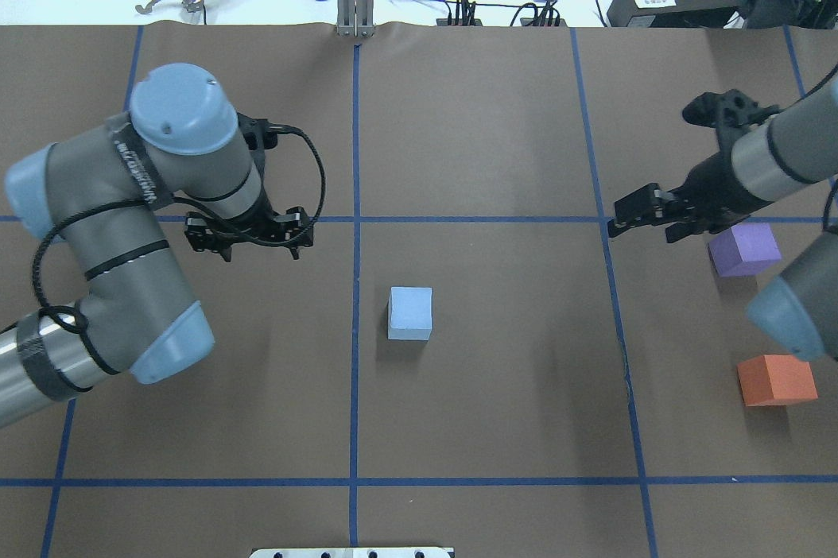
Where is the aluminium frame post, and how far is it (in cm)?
(354, 18), 99.1 cm
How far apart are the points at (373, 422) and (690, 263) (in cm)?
56.0
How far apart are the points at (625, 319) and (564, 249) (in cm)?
14.2
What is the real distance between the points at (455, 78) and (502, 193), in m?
0.242
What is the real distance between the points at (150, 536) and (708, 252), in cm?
92.6
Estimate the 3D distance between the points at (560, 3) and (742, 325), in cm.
77.0
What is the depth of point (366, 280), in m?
0.864
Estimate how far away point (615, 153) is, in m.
0.945
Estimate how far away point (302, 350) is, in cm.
82.4
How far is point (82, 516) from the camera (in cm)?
73.7
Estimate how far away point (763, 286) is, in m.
0.861
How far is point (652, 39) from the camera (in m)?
1.034
